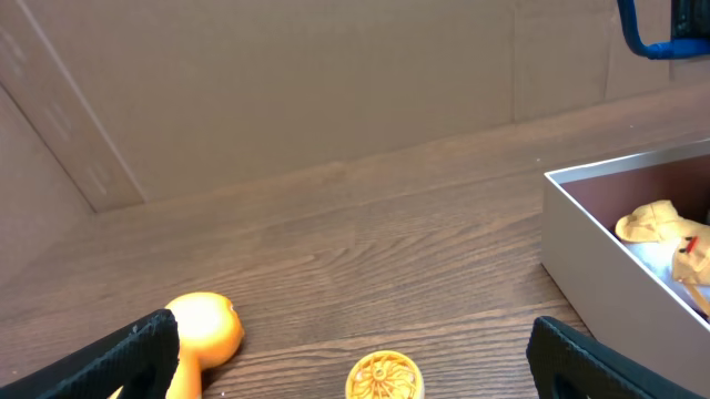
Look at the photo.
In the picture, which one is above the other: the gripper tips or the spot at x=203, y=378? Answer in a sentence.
The gripper tips appear above the spot at x=203, y=378 in the picture.
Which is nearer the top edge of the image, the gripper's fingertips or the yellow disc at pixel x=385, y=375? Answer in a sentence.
The gripper's fingertips are nearer the top of the image than the yellow disc at pixel x=385, y=375.
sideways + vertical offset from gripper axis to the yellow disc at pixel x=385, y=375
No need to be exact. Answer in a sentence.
It's 2 centimetres right and 14 centimetres down in the gripper's frame.
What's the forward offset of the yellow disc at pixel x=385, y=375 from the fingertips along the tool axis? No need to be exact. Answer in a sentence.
It's 9 centimetres.
